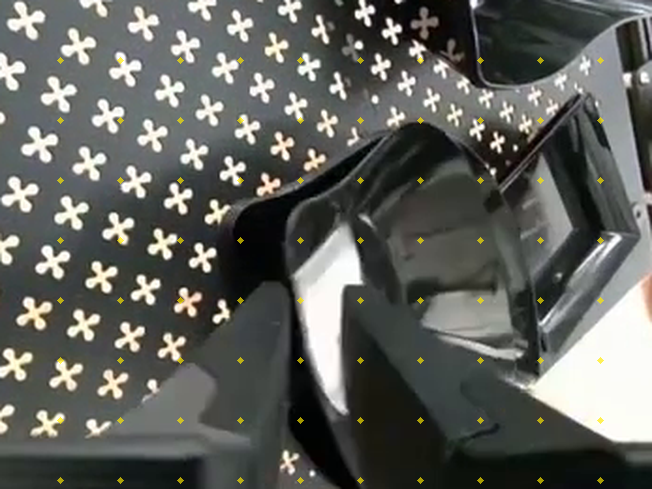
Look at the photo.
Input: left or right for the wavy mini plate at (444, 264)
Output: right
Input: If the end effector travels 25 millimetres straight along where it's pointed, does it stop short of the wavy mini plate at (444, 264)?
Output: Yes
